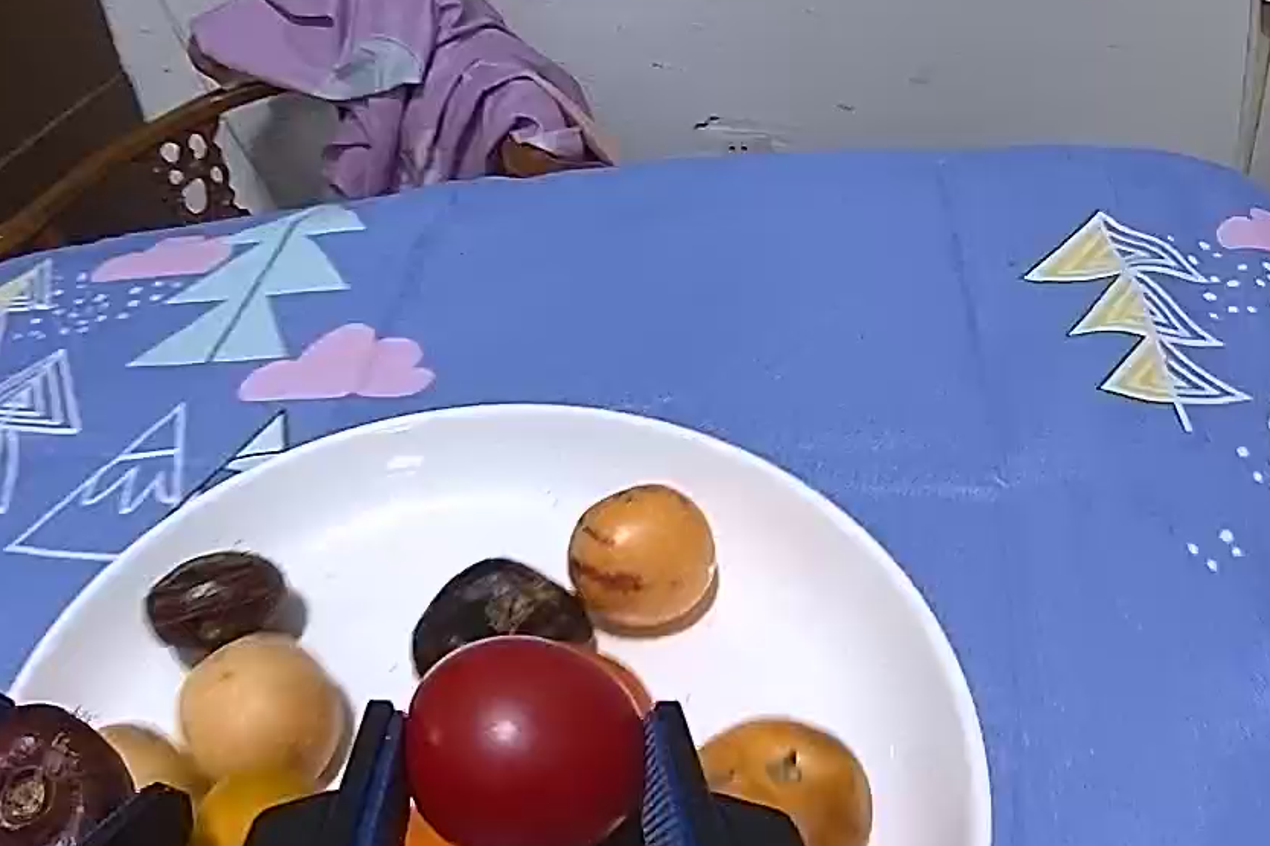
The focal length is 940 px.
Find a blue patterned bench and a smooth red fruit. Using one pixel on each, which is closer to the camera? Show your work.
Blue patterned bench: at (828, 308), depth ~ 36.7 cm
Smooth red fruit: at (523, 750), depth ~ 10.9 cm
Comparison: 10.9 < 36.7
Closer to the camera: smooth red fruit
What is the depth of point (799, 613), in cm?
24.5
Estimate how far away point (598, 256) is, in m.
0.415
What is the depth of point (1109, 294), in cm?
34.1
